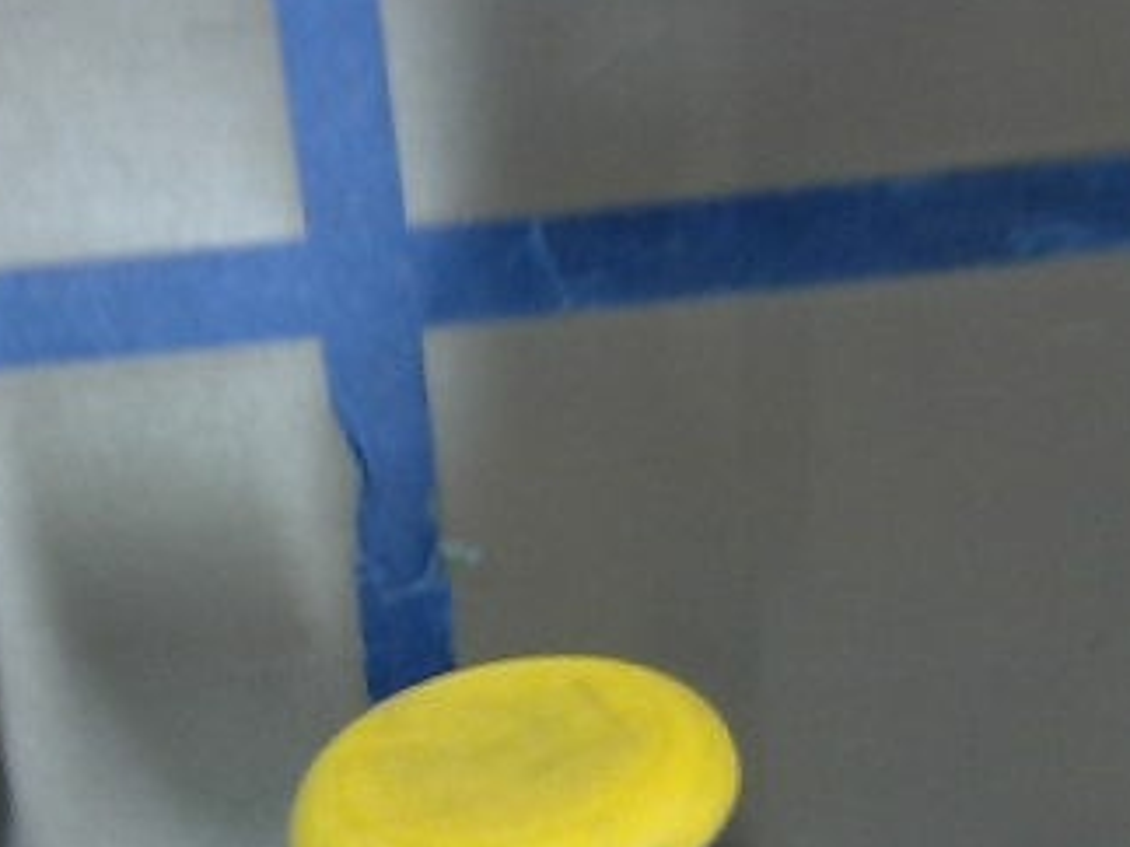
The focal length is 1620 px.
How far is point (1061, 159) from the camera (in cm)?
19.9
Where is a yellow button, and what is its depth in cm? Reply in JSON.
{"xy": [509, 799], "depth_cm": 14.0}
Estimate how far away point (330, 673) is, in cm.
21.1
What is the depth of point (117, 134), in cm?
19.6
